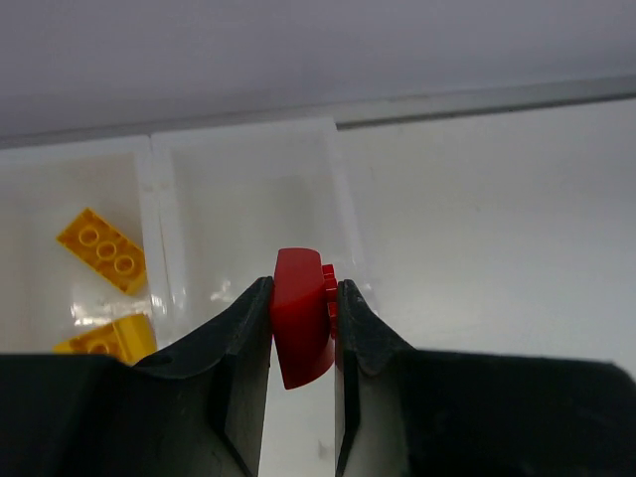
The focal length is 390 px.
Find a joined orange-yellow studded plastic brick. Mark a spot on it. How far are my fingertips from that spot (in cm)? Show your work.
Where the fingertips would meet: at (299, 288), depth ≈ 14.9 cm
Joined orange-yellow studded plastic brick: at (91, 238), depth ≈ 27.4 cm
Forward = object depth - fingertip depth = 27.4 - 14.9 = 12.5 cm
Right of the fingertips ≈ -15.2 cm
Down from the fingertips ≈ -2.1 cm
Total distance = sqrt(forward^2 + right^2 + down^2) = sqrt(12.5^2 + (-15.2)^2 + (-2.1)^2) = 19.8 cm
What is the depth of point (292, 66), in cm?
29.7
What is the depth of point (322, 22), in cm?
26.1
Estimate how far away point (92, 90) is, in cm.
27.7
